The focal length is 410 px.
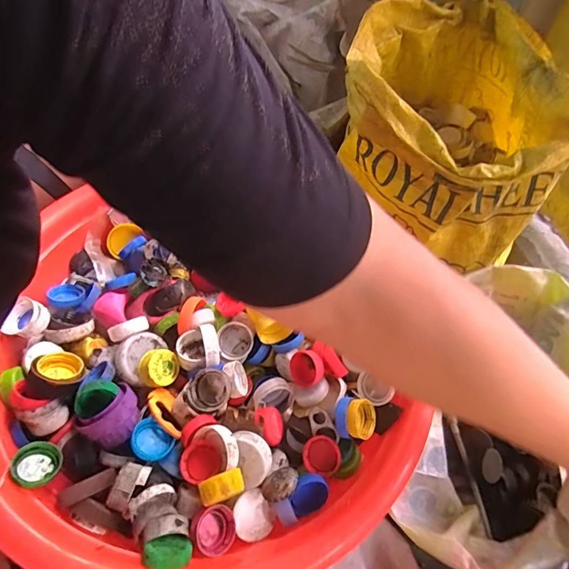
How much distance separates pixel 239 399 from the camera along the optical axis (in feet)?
1.169

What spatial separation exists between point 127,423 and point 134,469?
0.037m

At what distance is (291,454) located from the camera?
1.110 ft

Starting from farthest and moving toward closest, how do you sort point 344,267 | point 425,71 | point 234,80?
1. point 425,71
2. point 344,267
3. point 234,80

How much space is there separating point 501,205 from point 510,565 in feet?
1.048

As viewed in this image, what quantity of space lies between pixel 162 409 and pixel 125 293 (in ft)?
0.404

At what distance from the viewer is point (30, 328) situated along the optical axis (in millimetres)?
356

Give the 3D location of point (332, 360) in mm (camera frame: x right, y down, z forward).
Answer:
(42, 64, 353)

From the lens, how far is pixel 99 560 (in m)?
0.269

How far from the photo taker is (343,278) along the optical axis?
19.1 centimetres

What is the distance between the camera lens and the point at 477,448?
20.06 inches

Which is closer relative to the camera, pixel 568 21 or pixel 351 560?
pixel 351 560

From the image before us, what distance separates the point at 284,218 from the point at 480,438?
1.568 ft

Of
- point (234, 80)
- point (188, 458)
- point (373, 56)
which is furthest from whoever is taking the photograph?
point (373, 56)

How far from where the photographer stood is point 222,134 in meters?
0.154

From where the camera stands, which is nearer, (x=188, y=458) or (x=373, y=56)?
(x=188, y=458)

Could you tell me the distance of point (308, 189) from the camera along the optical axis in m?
0.171

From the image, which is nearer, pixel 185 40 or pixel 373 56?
pixel 185 40

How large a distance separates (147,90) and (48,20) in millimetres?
31

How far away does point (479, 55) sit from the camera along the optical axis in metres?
0.544

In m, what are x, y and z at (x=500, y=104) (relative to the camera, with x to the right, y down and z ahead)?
(0.296, -0.248, 0.545)

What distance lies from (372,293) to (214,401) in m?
0.192

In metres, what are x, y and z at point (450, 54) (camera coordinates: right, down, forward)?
(0.232, -0.320, 0.553)
